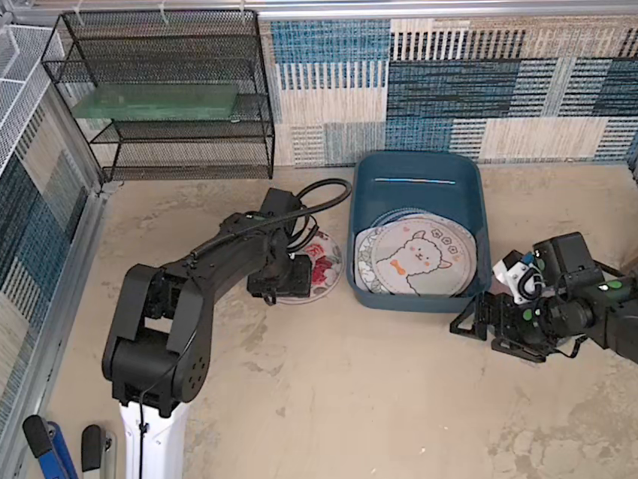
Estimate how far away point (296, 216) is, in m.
0.90
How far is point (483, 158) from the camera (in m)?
1.27
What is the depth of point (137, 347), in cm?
57.2
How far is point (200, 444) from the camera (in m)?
0.87
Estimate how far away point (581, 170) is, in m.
1.25
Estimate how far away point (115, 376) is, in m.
0.57
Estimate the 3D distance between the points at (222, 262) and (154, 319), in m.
0.10
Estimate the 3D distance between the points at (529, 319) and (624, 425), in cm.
29.4
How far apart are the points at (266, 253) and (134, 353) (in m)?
0.24
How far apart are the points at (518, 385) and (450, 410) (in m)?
0.12
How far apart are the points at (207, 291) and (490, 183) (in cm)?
79.6
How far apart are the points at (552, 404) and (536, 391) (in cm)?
3.1
